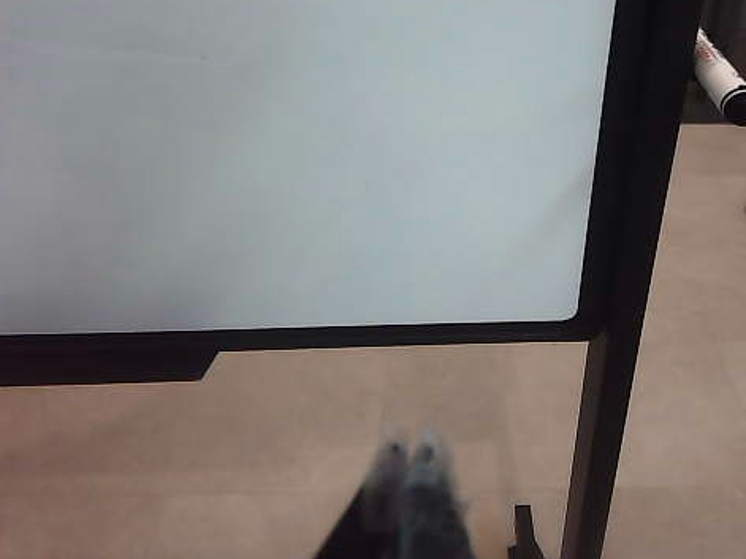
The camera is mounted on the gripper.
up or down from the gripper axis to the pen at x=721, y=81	down
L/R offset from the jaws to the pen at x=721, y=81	11 cm to the right
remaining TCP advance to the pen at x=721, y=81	23 cm
